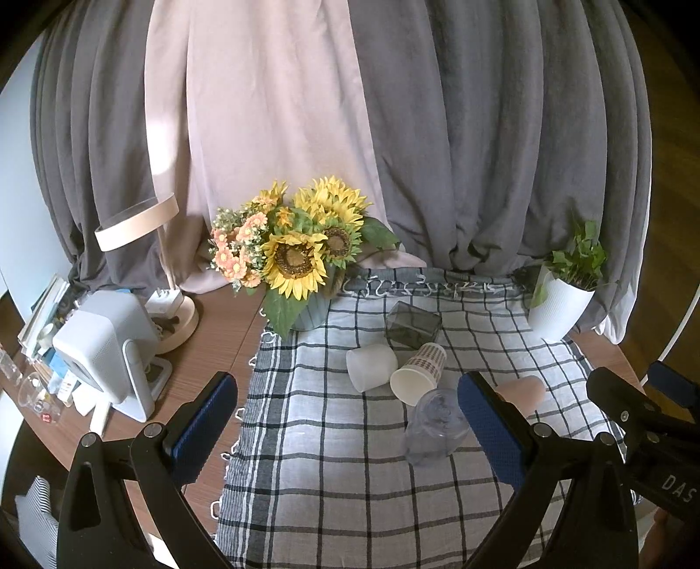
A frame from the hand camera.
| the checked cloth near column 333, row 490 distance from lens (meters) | 0.279 |
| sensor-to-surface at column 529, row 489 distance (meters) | 0.043 |
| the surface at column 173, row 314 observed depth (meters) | 0.502 |
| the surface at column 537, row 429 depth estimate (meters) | 0.062 |
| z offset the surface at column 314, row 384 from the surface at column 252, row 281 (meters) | 0.064 |
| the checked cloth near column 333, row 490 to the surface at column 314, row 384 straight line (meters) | 0.177 |
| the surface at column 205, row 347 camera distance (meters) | 0.483 |
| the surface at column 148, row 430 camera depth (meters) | 0.061 |
